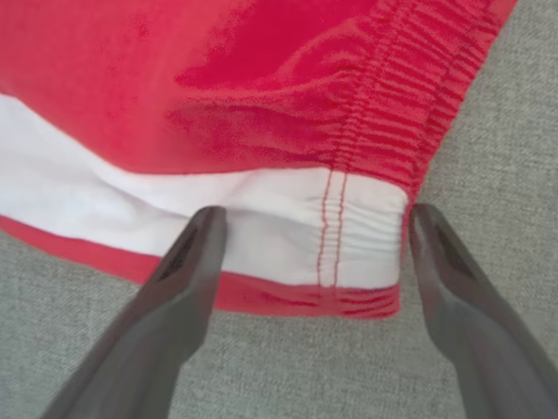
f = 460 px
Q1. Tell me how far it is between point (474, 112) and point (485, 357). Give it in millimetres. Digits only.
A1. 65

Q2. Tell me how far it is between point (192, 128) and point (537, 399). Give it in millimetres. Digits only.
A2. 85

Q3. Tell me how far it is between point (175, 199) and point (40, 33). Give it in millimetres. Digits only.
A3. 53

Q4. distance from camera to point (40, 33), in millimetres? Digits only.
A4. 116

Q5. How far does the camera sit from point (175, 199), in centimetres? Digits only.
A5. 11.5

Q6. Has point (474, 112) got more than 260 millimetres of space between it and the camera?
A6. nope

